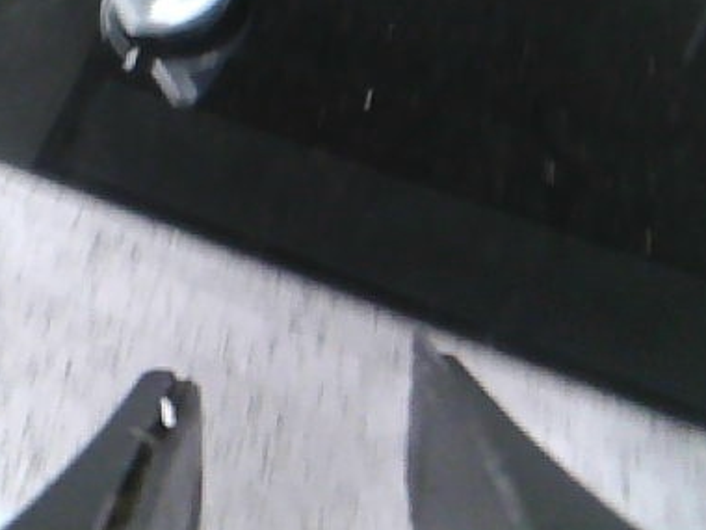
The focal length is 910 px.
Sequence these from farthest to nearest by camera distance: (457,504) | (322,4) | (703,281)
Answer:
(322,4), (703,281), (457,504)

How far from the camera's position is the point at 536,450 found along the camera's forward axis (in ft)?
0.302

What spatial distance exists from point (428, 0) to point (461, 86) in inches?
1.22

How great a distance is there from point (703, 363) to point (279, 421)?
4.09 inches

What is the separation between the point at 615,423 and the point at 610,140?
7.4 centimetres

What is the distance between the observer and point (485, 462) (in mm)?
89

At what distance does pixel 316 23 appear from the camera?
0.889ft

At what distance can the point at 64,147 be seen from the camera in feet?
0.873

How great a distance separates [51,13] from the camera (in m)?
0.282

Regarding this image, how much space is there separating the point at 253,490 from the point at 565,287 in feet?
0.307

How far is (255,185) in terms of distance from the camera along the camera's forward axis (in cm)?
25.6

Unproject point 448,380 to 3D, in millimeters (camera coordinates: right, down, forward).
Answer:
(11, 13, 107)

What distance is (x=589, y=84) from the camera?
0.256m

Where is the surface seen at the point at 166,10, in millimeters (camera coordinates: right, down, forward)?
(-54, -73, 256)

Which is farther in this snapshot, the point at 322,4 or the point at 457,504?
the point at 322,4

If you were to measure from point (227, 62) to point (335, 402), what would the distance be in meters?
0.106

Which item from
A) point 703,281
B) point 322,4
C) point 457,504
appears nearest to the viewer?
point 457,504

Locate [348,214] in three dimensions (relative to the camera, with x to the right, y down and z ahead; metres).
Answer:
(-0.001, -0.014, 0.251)

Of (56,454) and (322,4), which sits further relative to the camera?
(322,4)

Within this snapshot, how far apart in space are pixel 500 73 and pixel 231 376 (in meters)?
0.113

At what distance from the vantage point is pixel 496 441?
93 mm

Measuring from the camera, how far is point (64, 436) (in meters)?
0.242
